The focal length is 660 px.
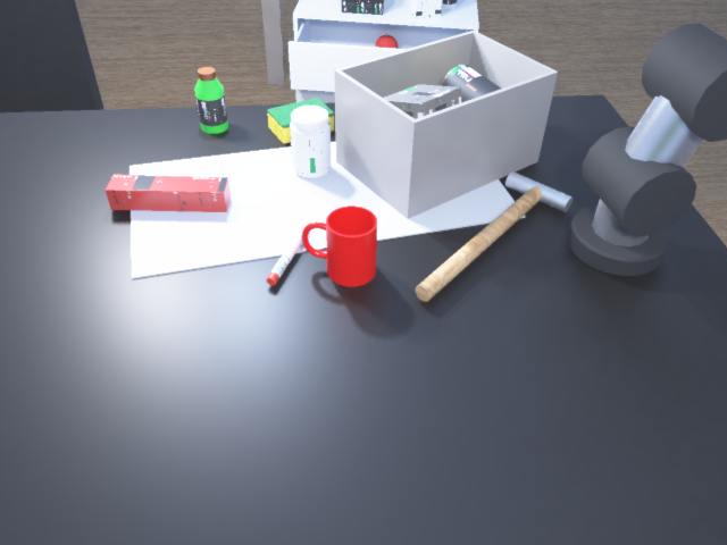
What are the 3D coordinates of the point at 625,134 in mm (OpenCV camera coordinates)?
(366, -193, 908)

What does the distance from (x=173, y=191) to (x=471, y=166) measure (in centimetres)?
46.9

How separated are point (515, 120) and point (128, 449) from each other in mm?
744

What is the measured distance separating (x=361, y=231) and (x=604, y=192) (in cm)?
34.4

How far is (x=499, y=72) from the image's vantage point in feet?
3.784

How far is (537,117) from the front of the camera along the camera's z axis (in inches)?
43.03

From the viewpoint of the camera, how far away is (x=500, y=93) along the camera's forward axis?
1.000m

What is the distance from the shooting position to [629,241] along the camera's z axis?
936 millimetres

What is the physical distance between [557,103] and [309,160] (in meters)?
0.573

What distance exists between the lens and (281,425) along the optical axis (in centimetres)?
75.0

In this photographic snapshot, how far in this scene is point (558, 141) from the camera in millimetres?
1229

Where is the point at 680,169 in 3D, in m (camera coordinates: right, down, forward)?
(0.416, -0.135, 0.847)

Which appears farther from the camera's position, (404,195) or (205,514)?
(404,195)

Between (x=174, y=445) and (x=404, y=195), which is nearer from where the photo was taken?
(x=174, y=445)

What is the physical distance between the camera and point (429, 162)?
992 mm

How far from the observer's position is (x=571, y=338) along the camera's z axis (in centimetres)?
85.3

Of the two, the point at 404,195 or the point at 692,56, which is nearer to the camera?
the point at 692,56
